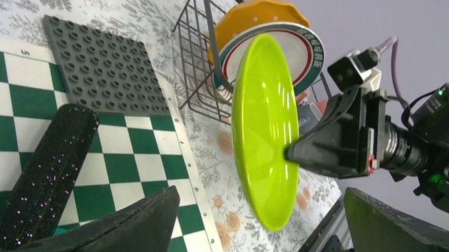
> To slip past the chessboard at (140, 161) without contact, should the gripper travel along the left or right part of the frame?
right
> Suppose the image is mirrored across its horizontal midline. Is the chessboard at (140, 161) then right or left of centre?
left
